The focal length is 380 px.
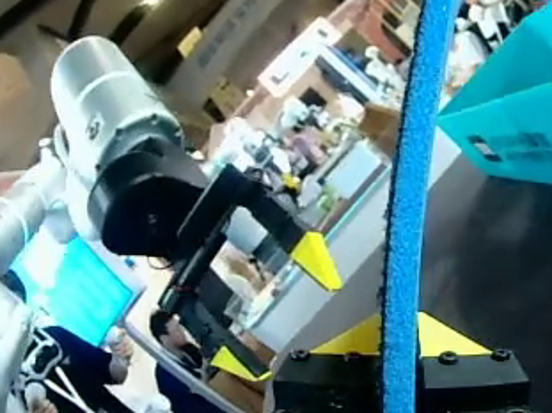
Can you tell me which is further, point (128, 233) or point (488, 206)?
point (488, 206)

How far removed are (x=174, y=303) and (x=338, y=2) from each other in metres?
6.897

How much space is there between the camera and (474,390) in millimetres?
65

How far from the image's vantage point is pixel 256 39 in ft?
20.852

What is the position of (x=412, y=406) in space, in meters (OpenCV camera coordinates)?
(0.025, 0.042, 0.065)

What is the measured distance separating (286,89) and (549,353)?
6669mm

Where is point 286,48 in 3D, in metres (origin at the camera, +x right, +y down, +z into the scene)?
(0.066, -2.802, 6.341)

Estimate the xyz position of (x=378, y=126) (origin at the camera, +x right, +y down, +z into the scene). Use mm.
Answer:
(400, -316, 1410)

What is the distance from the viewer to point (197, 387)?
1.465 meters

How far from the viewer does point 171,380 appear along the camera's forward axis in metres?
2.085

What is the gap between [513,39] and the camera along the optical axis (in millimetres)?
530

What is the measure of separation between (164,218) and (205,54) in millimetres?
7038

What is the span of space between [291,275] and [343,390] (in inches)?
53.34

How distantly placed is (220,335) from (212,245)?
0.067m

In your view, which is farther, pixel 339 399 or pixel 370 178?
pixel 370 178

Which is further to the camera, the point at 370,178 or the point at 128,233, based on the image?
the point at 370,178

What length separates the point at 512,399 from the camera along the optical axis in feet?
0.206

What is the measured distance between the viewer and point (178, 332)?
7.335ft

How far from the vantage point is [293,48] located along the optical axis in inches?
248.41

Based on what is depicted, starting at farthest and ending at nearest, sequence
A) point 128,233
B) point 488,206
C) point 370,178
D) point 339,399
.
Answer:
point 370,178
point 488,206
point 128,233
point 339,399

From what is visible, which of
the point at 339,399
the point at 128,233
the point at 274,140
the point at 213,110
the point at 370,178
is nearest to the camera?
the point at 339,399

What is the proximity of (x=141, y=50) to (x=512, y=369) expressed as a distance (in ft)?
24.745

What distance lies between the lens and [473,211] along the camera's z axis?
1.738 feet
